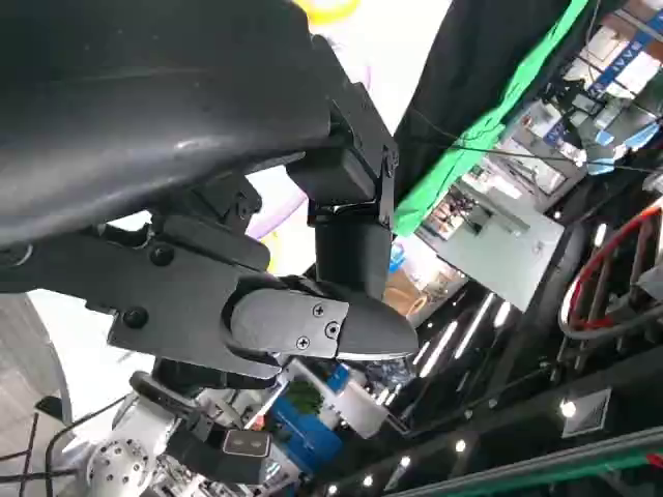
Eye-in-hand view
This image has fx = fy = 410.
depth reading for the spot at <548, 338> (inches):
133.1
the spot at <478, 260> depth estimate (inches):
42.0
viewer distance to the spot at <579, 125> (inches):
37.2
